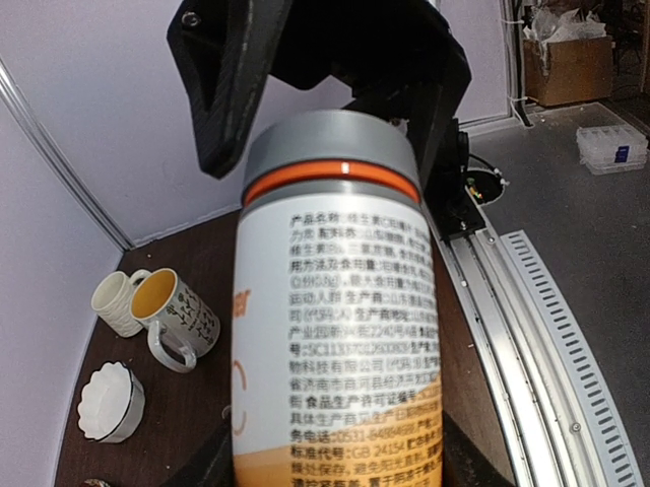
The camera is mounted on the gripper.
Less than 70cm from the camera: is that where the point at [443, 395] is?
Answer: yes
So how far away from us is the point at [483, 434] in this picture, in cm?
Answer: 29.2cm
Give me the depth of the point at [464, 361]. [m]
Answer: 0.354m
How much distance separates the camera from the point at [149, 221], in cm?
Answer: 78.7cm
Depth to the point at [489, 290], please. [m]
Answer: 0.403m
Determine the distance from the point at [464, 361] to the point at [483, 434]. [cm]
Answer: 8.8cm
